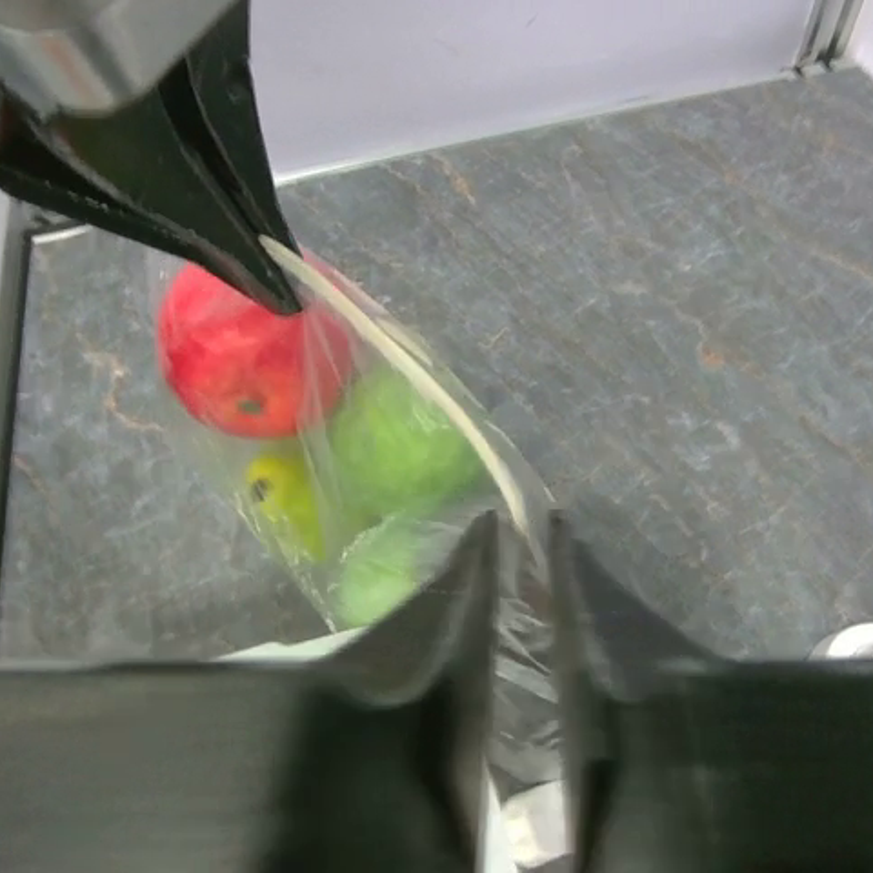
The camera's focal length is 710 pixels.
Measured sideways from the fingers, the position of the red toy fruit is 9.5cm left.
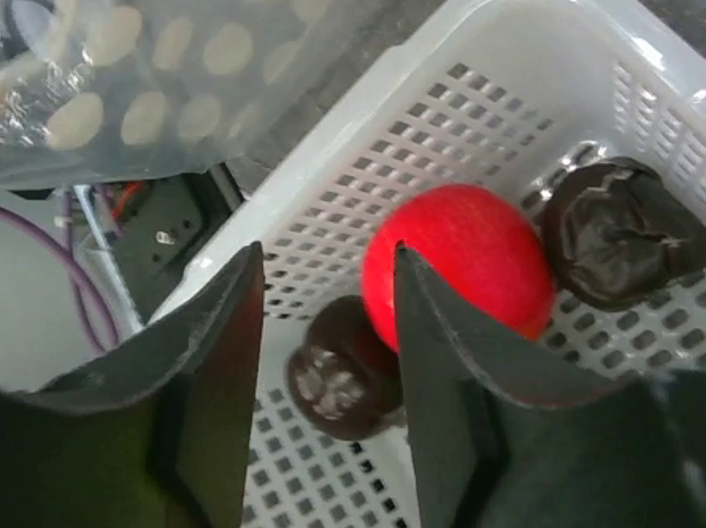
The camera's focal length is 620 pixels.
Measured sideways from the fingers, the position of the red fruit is 5.3cm right.
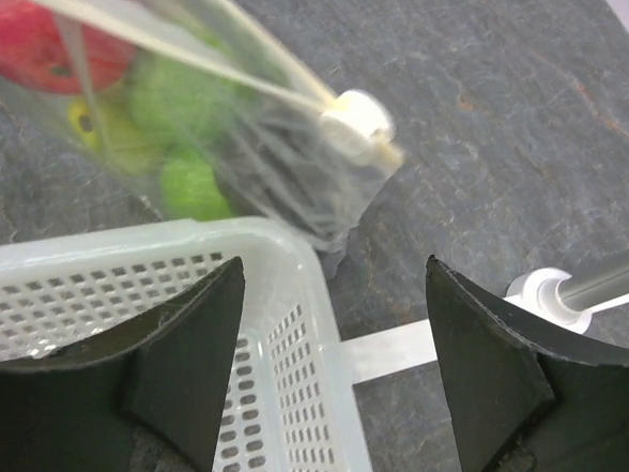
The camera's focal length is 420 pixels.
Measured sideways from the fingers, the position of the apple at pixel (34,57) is 13.8cm left.
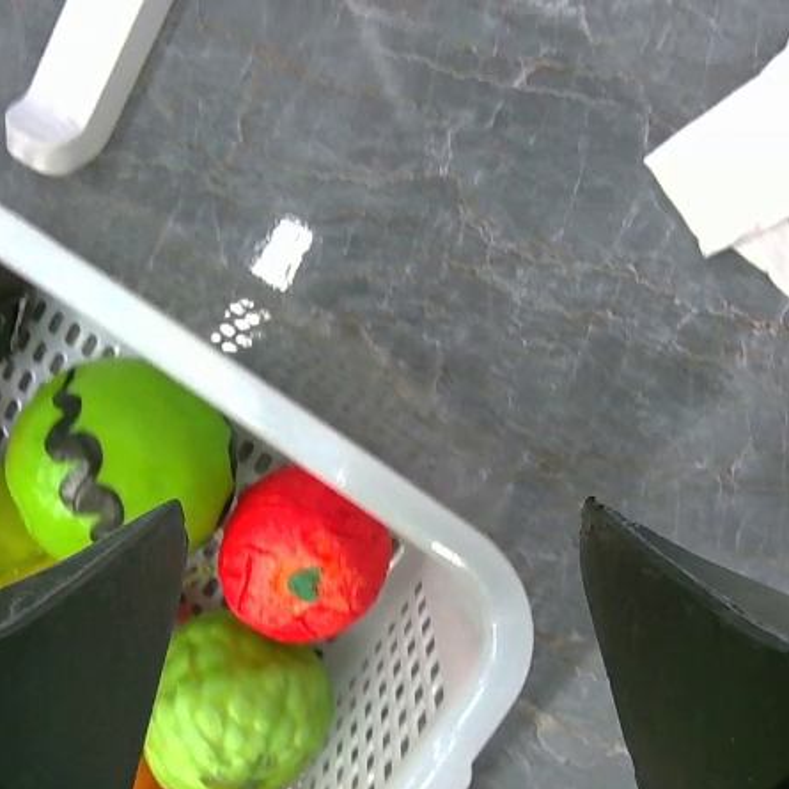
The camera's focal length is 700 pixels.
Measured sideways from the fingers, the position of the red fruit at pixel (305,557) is 2.7cm left.
